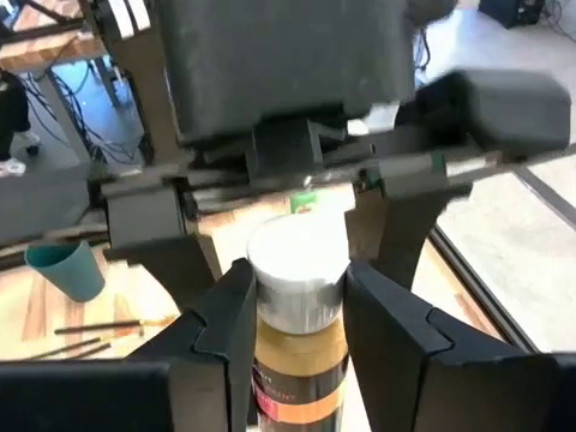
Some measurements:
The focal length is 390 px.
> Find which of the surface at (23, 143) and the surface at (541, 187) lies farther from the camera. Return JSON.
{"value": "surface at (23, 143)"}
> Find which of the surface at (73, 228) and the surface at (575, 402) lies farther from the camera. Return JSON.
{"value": "surface at (73, 228)"}
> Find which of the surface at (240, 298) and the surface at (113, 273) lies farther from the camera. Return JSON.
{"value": "surface at (113, 273)"}
